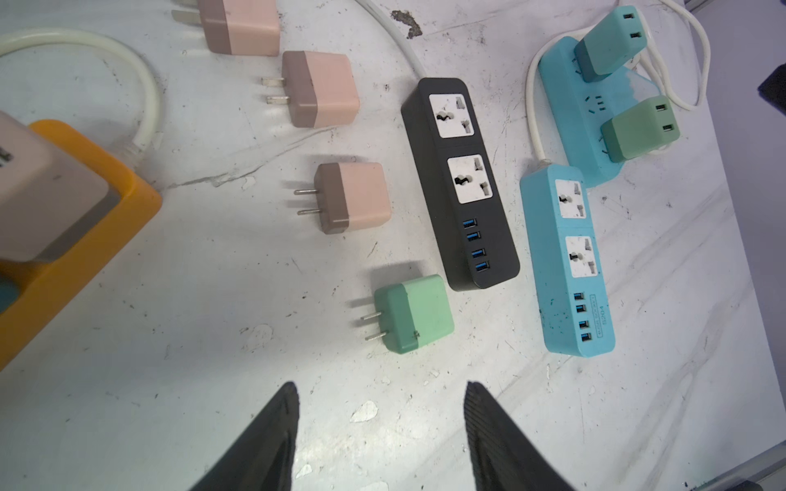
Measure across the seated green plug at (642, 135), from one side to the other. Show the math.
True size ≈ 4.2 cm
Edges: (631, 107), (649, 151)
Size in the image = √((649 - 631)² + (151 - 107)²) = 48 px
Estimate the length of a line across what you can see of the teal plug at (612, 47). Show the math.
True size ≈ 4.4 cm
Edges: (595, 26), (625, 63)
Size in the image = √((625 - 595)² + (63 - 26)²) = 48 px
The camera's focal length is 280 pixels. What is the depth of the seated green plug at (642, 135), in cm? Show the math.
Depth = focal length · true size / size in the image = 280 · 4.2 / 48 = 24.5 cm
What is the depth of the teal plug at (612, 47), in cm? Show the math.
Depth = focal length · true size / size in the image = 280 · 4.4 / 48 = 25.7 cm
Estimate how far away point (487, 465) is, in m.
0.080
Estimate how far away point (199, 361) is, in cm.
15.9
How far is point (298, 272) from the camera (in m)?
0.187
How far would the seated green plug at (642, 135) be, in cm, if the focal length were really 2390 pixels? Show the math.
Depth = focal length · true size / size in the image = 2390 · 4.2 / 48 = 209.1 cm
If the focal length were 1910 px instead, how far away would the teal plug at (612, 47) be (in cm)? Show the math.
Depth = focal length · true size / size in the image = 1910 · 4.4 / 48 = 175.1 cm
